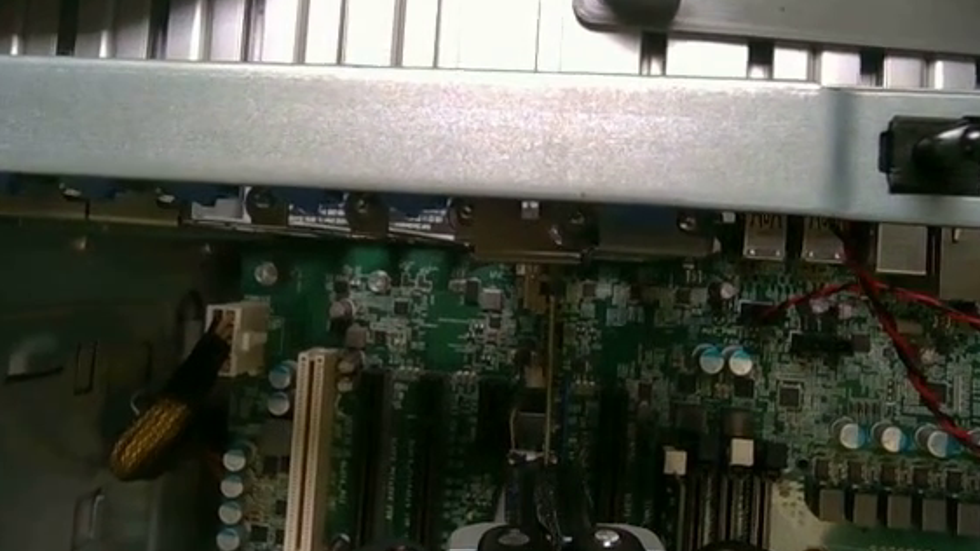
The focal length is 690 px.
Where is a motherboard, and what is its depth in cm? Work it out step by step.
Location: (424, 363)
Opposite edges: (231, 411), (946, 435)
Span in the image = √((946 - 231)² + (435 - 411)²) = 715 px
Physical span ≈ 23.9 cm
Distance from the camera = focal length · physical span / span in the image = 690 · 23.9 / 715 = 23.1 cm
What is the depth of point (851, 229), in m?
0.213
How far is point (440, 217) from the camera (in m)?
0.129
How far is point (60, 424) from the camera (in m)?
0.175
